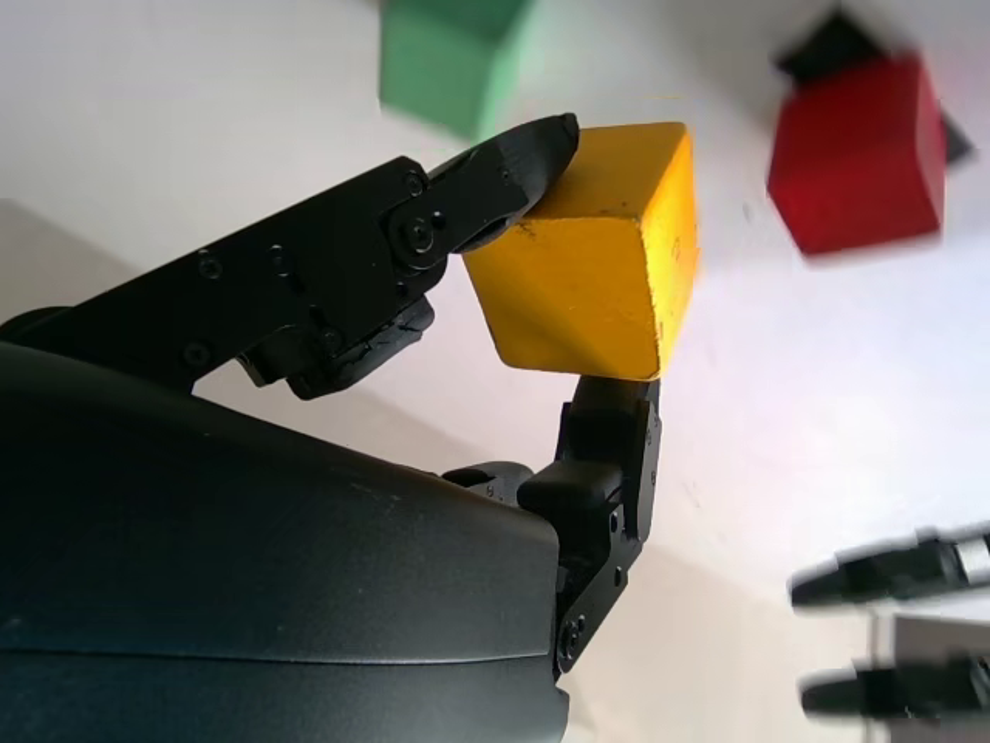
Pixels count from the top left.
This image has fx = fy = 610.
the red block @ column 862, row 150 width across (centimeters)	6
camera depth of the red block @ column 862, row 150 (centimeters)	20
